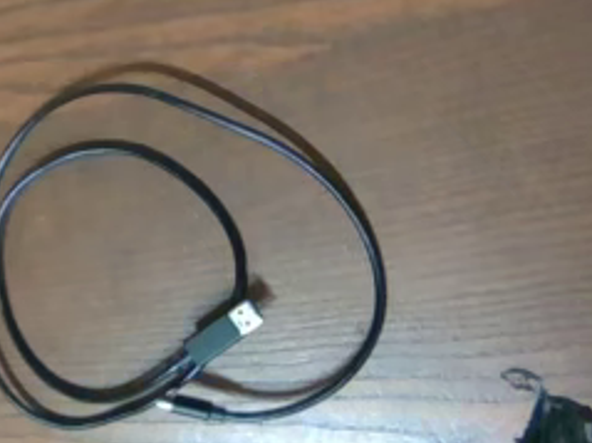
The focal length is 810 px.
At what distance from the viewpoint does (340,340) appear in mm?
387

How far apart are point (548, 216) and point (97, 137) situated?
0.208 metres

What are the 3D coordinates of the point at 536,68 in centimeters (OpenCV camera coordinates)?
(9.8, -6.5, 36.9)

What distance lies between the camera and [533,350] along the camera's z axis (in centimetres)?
37.5

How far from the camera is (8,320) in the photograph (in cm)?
41.2

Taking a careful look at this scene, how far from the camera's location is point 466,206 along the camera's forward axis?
376mm

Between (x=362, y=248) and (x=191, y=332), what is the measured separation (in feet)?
0.300

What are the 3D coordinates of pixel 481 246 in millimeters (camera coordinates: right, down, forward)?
(77, 10, 376)

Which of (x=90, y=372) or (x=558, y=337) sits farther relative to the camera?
(x=90, y=372)

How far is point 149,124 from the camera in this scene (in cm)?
39.6

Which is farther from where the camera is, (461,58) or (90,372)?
(90,372)

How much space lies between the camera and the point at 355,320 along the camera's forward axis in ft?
1.265

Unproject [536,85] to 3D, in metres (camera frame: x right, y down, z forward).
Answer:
(0.098, -0.058, 0.369)

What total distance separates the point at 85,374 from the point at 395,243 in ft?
0.550

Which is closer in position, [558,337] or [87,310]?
[558,337]

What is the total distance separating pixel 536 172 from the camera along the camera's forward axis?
1.218 feet

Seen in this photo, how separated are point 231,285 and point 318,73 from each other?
0.356ft

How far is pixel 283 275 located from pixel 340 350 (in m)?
0.042

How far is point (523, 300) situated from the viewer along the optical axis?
0.375 metres

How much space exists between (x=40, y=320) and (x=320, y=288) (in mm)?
147

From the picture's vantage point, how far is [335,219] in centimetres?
38.4
